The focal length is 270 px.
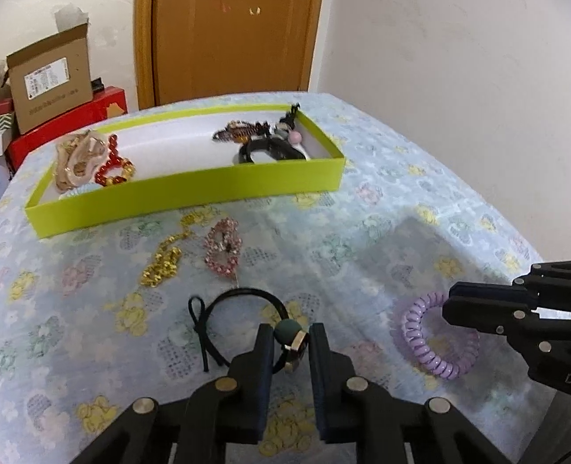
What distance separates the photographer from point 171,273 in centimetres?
15.5

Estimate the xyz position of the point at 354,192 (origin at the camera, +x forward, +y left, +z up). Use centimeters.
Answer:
(24.0, -6.2, 3.7)

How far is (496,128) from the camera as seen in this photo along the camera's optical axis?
818 millimetres

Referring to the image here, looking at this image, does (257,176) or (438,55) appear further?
(438,55)

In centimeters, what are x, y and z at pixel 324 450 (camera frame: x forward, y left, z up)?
(9.1, -1.7, -9.6)

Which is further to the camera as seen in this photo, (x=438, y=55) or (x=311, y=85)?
(x=311, y=85)

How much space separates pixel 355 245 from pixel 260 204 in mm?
80

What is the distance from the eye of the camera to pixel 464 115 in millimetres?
908

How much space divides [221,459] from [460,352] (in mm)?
151

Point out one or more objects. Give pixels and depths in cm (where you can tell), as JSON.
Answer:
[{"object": "pink rhinestone clip", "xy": [223, 245], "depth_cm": 17.5}, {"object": "lime green tray", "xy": [188, 194], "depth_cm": 19.4}, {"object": "wooden door", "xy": [232, 28]}, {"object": "gold chain", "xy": [165, 254]}, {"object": "black hair tie", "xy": [245, 298]}]

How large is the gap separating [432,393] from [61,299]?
9.19 inches

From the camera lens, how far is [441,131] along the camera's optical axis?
103.0cm

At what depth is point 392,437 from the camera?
50 mm

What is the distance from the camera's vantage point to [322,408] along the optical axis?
67 mm

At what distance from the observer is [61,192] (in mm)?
200

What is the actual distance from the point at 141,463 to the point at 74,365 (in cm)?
10.4

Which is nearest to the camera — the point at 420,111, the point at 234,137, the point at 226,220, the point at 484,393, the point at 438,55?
the point at 484,393

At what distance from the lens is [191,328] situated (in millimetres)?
131
